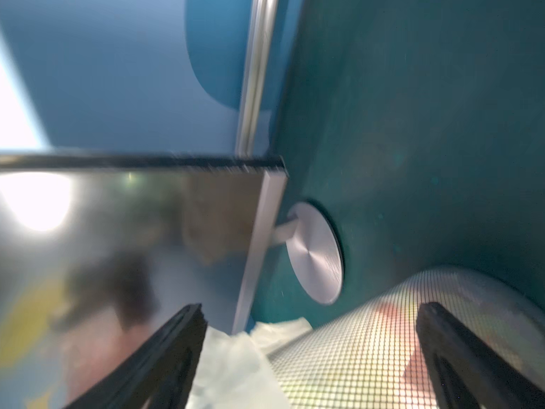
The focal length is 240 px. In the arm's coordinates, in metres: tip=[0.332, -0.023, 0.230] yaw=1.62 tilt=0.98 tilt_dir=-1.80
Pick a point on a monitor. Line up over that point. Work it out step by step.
Monitor: pixel (114, 242)
Spot straight below the gripper: (509, 211)
Offset right in the picture ≈ -0.136 m
Offset up in the picture ≈ -0.003 m
Picture right, in the arm's axes = (cos(yaw), sin(yaw)) = (cos(1.62), sin(1.62)) = (-0.049, 0.999)
Picture up, in the arm's axes = (-sin(yaw), cos(yaw)) = (-0.999, -0.049)
Move = offset right × picture right + offset up × picture up = -0.136 × (-0.049, 0.999) + (-0.003) × (-0.999, -0.049) = (0.010, -0.136) m
Goal = tip + move = (0.332, -0.023) + (0.010, -0.136) = (0.342, -0.159) m
Length of the move = √(0.010² + (-0.136)²) = 0.136 m
Lined up before the move (within 0.02 m)? 0.136 ≥ 0.02, so no
